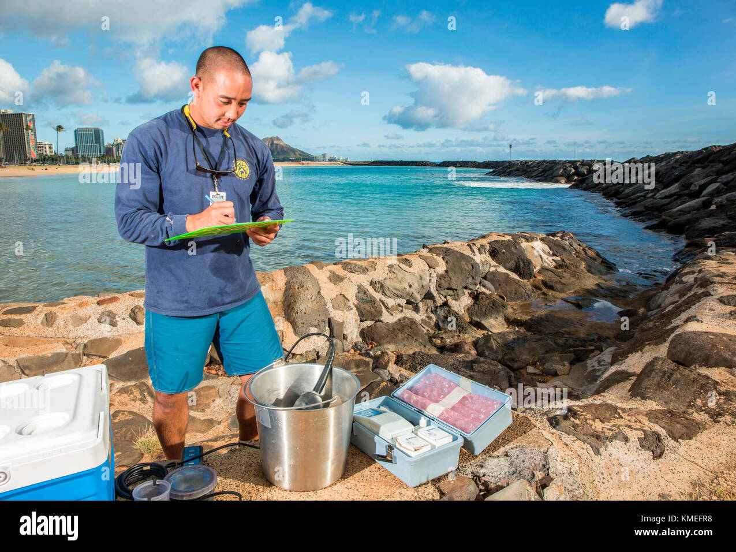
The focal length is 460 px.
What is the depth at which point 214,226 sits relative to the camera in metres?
2.29

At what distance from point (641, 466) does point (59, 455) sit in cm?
306

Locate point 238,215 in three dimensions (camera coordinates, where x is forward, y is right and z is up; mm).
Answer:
(2789, -783, 369)

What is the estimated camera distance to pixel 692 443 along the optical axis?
10.0 ft

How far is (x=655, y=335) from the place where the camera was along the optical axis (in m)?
5.12

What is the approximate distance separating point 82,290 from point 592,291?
9.81 metres

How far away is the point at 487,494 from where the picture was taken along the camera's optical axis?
2505 millimetres

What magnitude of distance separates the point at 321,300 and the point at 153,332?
361 cm

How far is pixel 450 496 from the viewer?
237cm

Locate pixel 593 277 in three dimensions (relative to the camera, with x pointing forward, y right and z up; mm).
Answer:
(9983, 4872, -31)

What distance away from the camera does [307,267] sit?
654 centimetres

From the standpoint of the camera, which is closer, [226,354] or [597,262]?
[226,354]

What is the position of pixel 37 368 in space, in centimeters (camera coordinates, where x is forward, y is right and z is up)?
(450, -323, -91)

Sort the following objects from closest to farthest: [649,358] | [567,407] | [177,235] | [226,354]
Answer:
[177,235] → [226,354] → [567,407] → [649,358]

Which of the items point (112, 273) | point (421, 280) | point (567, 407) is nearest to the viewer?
point (567, 407)

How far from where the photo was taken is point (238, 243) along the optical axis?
2.79 meters

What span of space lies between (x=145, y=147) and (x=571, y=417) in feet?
10.5

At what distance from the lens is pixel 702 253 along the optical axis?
9814mm

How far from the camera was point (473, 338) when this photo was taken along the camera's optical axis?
6913mm

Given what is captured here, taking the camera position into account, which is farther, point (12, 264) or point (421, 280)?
point (12, 264)

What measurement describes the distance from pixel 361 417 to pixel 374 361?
3120 millimetres

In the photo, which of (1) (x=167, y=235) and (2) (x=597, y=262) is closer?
(1) (x=167, y=235)
